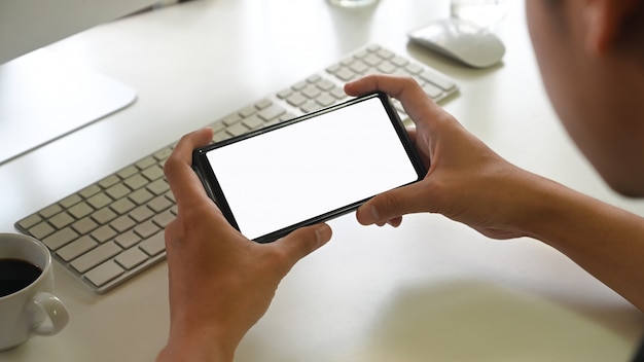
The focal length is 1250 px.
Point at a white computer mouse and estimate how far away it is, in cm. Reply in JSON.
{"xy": [461, 41], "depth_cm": 123.5}
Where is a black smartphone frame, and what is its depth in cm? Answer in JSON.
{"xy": [328, 215], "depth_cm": 92.8}
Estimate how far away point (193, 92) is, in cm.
118.5
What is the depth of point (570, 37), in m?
0.799
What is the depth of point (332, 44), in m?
1.269
